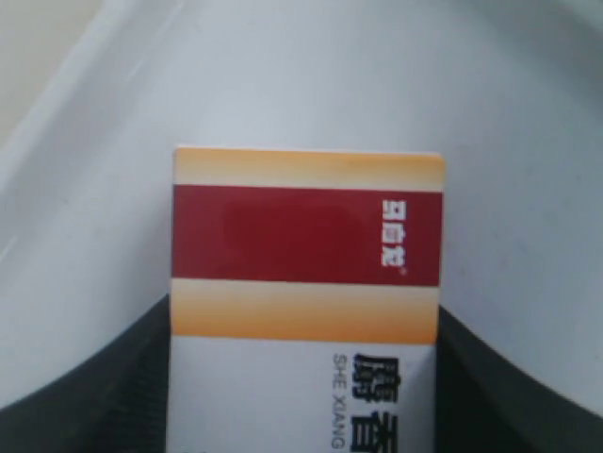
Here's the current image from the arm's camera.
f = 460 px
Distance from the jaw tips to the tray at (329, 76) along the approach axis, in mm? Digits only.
34

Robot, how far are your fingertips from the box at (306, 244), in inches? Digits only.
1.3

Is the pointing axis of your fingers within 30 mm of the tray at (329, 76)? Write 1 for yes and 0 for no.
0

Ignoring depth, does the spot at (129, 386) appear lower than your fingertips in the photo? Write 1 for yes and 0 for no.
1

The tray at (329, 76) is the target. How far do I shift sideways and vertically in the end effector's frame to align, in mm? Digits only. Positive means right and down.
7, -60

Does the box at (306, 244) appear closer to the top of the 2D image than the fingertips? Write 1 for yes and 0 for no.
1

